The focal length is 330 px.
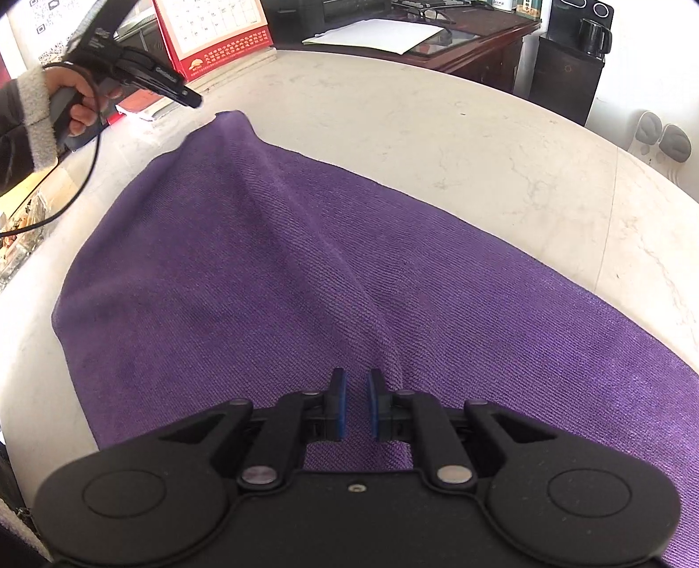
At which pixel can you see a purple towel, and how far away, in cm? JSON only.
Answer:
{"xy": [261, 263], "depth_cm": 22.1}

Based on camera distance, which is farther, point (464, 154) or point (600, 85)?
point (600, 85)

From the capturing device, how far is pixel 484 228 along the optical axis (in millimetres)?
224

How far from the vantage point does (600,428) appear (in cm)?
13.6

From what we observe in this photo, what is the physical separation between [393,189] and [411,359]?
13.9 cm

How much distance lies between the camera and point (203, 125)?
373 millimetres

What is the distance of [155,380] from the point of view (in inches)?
7.12

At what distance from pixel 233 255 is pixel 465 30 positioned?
2.913 feet

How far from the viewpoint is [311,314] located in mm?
195

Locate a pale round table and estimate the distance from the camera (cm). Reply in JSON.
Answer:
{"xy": [439, 130], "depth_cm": 30.1}

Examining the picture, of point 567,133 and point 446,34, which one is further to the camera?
point 446,34

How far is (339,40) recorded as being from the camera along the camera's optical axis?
57.1cm

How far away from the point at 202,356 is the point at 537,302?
0.215 metres

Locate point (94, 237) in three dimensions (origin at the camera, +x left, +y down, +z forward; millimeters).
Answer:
(267, -53, 266)

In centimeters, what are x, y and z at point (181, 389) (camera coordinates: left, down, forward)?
(10.4, 6.4, 17.6)

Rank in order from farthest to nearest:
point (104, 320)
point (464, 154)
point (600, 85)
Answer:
1. point (600, 85)
2. point (464, 154)
3. point (104, 320)

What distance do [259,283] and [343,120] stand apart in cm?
21.7

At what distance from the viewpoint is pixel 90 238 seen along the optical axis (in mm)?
268

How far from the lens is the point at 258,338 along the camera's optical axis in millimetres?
190
